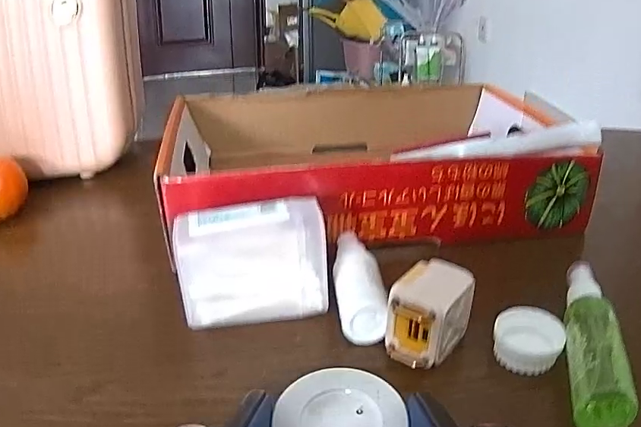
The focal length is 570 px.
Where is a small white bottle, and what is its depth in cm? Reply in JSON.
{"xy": [358, 295], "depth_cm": 30.9}
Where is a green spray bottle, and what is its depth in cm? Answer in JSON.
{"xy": [596, 358], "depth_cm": 25.9}
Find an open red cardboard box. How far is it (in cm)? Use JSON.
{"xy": [384, 208], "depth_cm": 38.2}
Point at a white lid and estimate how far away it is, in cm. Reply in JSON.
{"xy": [528, 340], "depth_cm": 29.1}
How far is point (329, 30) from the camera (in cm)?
283.4
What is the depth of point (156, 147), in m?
0.600
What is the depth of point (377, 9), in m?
2.448
